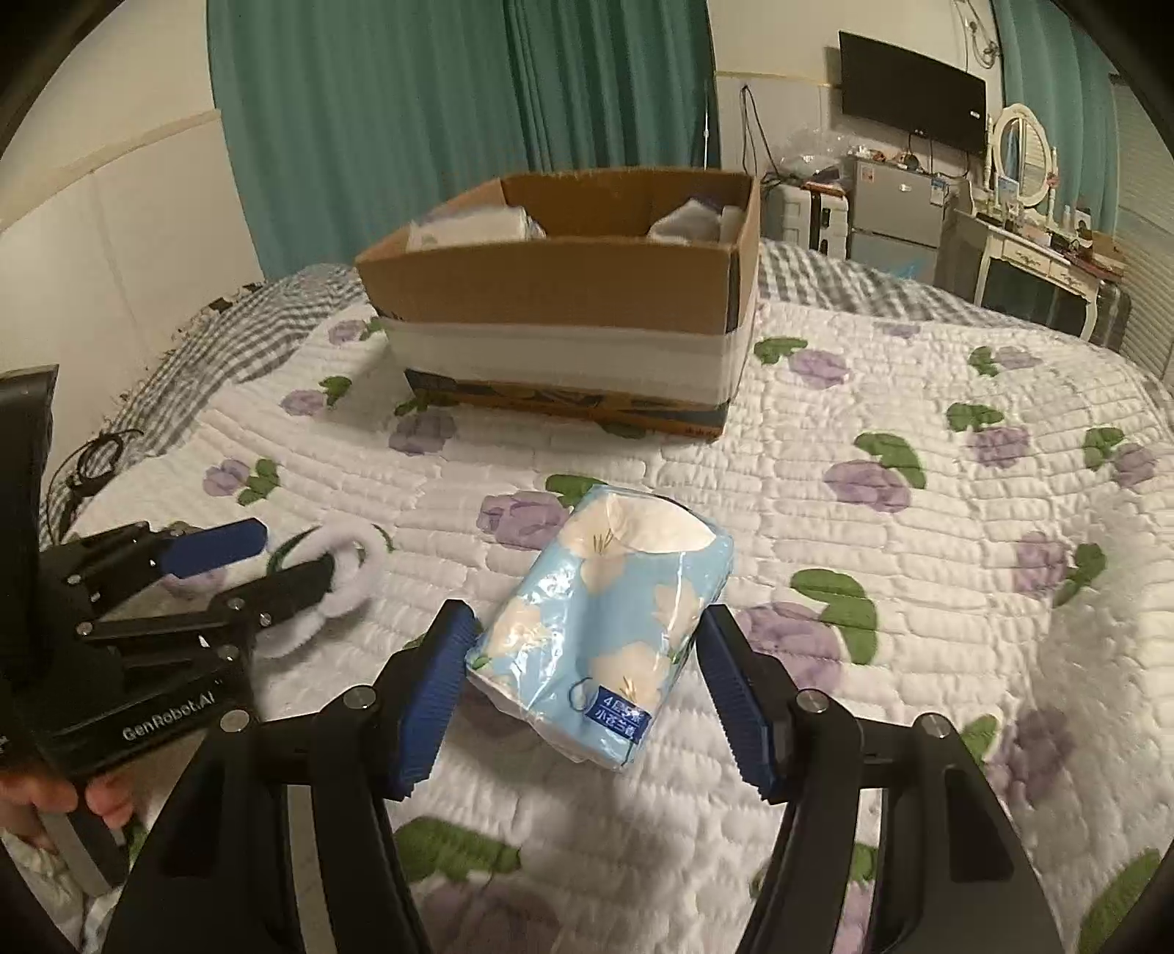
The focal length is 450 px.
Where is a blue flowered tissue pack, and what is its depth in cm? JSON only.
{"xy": [585, 654], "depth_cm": 10.7}
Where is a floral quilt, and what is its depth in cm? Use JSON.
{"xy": [947, 511], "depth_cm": 18.3}
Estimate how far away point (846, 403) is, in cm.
25.3
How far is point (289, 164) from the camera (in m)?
0.72
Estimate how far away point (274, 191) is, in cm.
71.6
